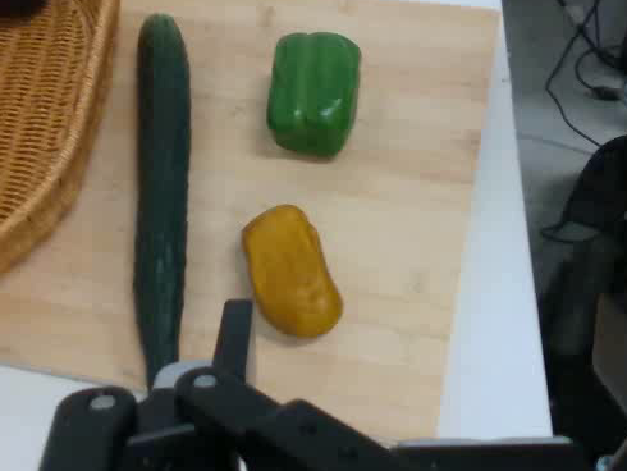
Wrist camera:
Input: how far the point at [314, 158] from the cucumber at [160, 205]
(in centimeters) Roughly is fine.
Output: approx. 12 centimetres
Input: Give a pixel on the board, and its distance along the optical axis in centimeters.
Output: [425, 179], 57 centimetres
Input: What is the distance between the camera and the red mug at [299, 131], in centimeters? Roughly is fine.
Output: no red mug in view
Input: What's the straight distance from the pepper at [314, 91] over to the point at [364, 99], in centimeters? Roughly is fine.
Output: approx. 8 centimetres
